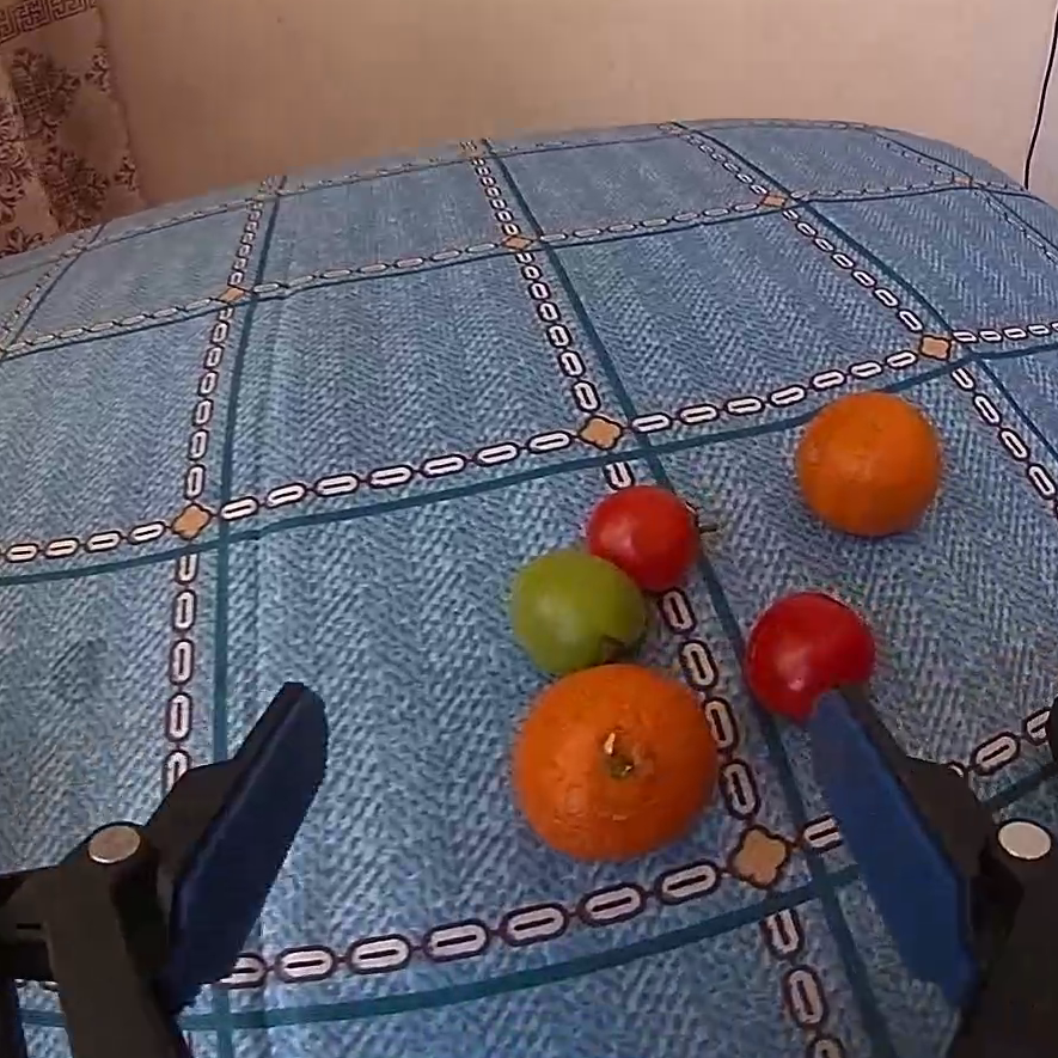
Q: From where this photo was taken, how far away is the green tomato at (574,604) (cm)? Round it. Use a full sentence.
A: From the viewpoint of this photo, the green tomato at (574,604) is 15 centimetres away.
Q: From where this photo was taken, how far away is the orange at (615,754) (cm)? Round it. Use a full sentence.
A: From the viewpoint of this photo, the orange at (615,754) is 12 centimetres away.
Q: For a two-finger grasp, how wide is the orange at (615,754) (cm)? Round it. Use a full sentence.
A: The estimated width of the orange at (615,754) is 4 centimetres.
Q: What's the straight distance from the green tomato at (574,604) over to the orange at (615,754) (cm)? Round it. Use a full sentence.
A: A straight line from the green tomato at (574,604) to the orange at (615,754) would be 4 centimetres long.
